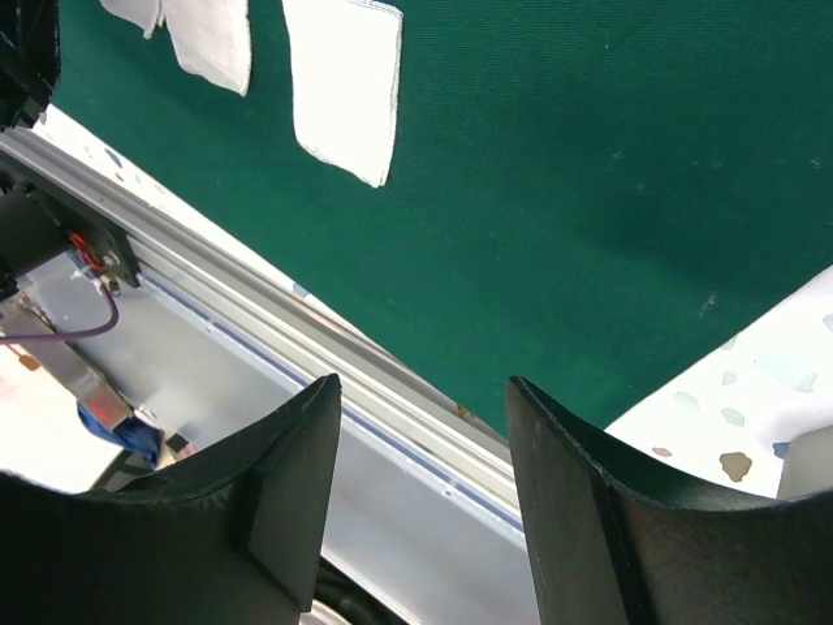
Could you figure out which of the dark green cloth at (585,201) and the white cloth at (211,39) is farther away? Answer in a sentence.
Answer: Between the dark green cloth at (585,201) and the white cloth at (211,39), the object deeper in the scene is the white cloth.
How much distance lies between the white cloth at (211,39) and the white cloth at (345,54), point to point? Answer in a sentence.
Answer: The 3D distance between the white cloth at (211,39) and the white cloth at (345,54) comes to 72 millimeters.
